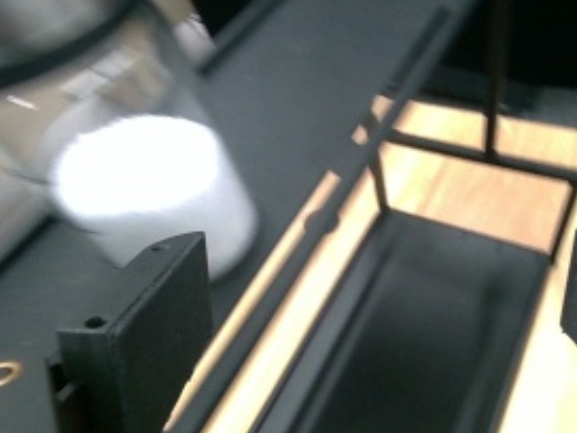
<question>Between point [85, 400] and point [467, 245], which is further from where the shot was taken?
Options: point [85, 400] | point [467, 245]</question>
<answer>point [467, 245]</answer>
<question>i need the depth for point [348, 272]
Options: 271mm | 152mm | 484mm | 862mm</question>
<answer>484mm</answer>
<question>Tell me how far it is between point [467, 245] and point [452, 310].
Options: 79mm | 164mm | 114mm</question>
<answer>79mm</answer>
